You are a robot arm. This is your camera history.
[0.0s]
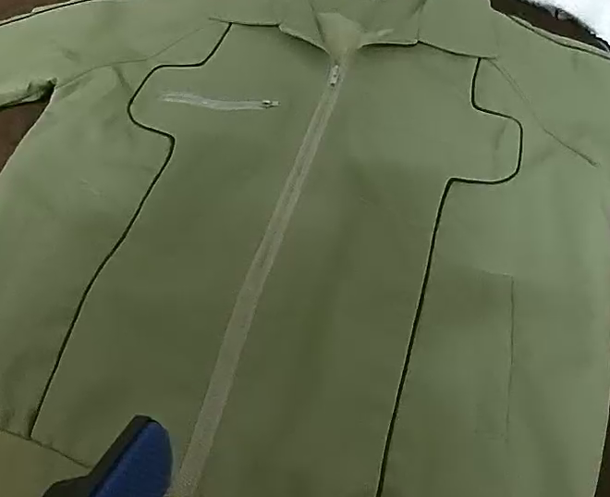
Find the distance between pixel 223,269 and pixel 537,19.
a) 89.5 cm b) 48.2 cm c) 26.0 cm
b) 48.2 cm
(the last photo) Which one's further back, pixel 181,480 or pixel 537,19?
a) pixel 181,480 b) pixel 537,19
b) pixel 537,19
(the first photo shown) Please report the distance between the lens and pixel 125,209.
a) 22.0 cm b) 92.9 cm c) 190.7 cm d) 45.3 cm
d) 45.3 cm
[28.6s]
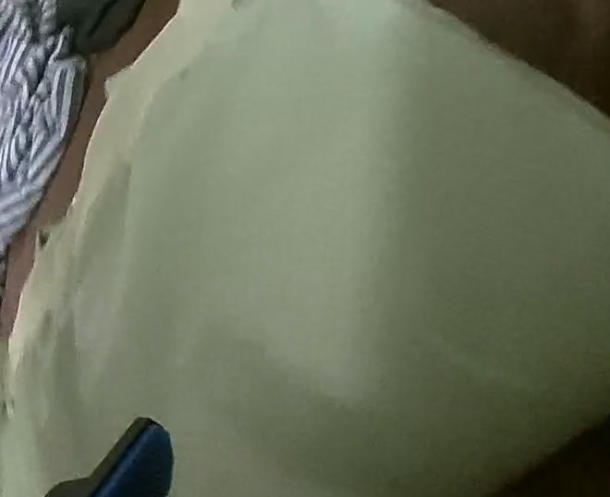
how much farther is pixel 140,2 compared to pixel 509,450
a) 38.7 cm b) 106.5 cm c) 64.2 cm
a) 38.7 cm
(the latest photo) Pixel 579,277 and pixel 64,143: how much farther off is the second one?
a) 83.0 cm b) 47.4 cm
b) 47.4 cm
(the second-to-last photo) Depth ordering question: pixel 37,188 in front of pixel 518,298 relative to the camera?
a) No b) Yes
a) No
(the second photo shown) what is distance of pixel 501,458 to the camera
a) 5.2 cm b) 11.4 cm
b) 11.4 cm
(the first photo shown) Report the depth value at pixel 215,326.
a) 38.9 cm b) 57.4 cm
a) 38.9 cm
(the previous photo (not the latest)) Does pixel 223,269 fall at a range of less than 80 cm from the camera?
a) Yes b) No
a) Yes
